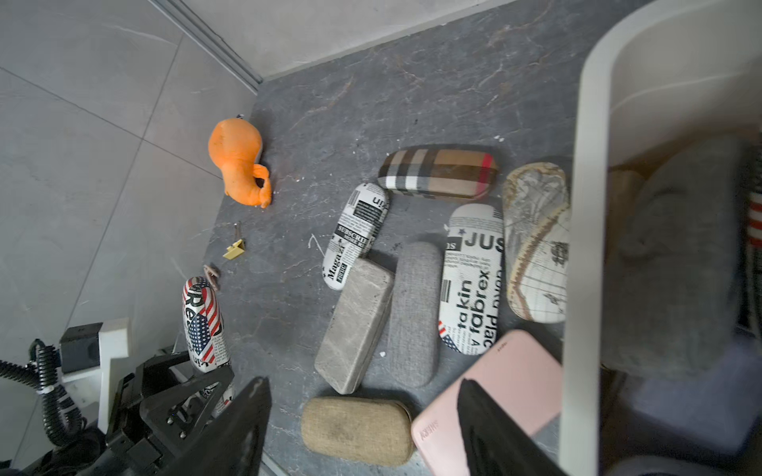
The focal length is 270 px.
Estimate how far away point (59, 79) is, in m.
0.490
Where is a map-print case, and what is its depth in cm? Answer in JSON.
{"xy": [536, 246], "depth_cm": 26.7}
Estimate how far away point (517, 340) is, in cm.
26.1
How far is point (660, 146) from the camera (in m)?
0.209
